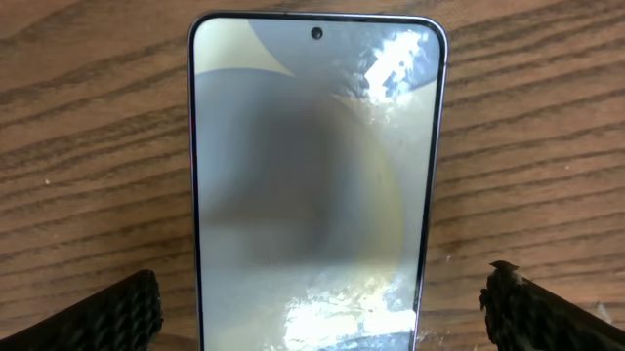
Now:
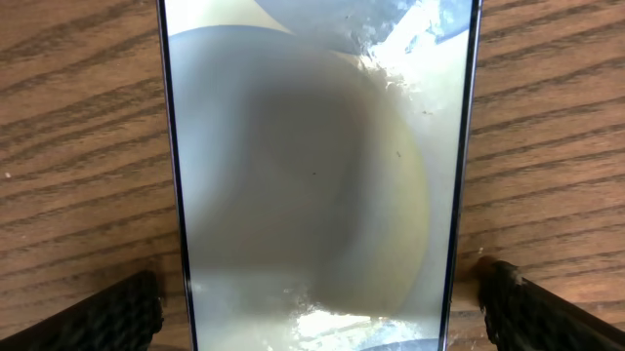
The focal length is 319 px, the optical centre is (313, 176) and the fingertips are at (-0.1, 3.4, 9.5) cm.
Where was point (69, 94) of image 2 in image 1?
[106, 115]
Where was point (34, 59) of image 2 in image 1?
[79, 86]
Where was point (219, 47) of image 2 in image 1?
[235, 83]
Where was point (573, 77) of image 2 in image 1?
[521, 118]
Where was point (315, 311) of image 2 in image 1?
[306, 306]
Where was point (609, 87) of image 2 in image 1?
[550, 127]
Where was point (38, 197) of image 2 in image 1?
[71, 201]
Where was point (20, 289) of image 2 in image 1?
[47, 281]
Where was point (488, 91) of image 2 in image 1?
[454, 126]
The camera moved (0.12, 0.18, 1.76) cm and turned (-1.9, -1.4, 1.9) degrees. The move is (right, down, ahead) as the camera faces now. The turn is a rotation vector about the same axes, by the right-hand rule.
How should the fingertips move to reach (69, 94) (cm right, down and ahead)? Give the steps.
Same point in image 1: (106, 115)
Lens distortion: small
With the camera's turn undone = (106, 115) rotated by (1.9, 1.4, -1.9) degrees = (114, 112)
Shift in x = 114 - 69 = 45 px
Pixels from centre = 114 - 313 = -199 px
Depth = (focal length * move right - pixels from centre * move ahead) / shift = (319 * 0.12 - (-199) * 1.76) / 45 = (38.28 - (-350.24)) / 45 = 388.52 / 45 = 8.6 cm
Right of the camera = (x - centre x) * depth / focal length = (69 - 313) * 8.6 / 319 = -6.6 cm
Down from the camera = (y - centre y) * depth / focal length = (94 - 176) * 8.6 / 319 = -2.2 cm
From the fingertips = (right, down, depth) - fingertips = (-6.6, -2.2, 8.6) - (-0.1, 3.4, 9.5) = (-6.5, -5.6, -0.9) cm
Between the fingers? no
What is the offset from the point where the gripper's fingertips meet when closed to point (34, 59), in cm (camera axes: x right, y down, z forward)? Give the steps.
Same point in image 1: (79, 86)
Lens distortion: small
With the camera's turn undone = (79, 86) rotated by (1.9, 1.4, -1.9) degrees = (86, 84)
Shift in x = 86 - 34 = 52 px
Pixels from centre = 86 - 313 = -227 px
Depth = (focal length * move right - pixels from centre * move ahead) / shift = (319 * 0.12 - (-227) * 1.76) / 52 = (38.28 - (-399.52)) / 52 = 437.8 / 52 = 8.4 cm
Right of the camera = (x - centre x) * depth / focal length = (34 - 313) * 8.4 / 319 = -7.3 cm
Down from the camera = (y - centre y) * depth / focal length = (59 - 176) * 8.4 / 319 = -3.1 cm
From the fingertips = (right, down, depth) - fingertips = (-7.3, -3.1, 8.4) - (-0.1, 3.4, 9.5) = (-7.2, -6.5, -1.1) cm
Between the fingers? no
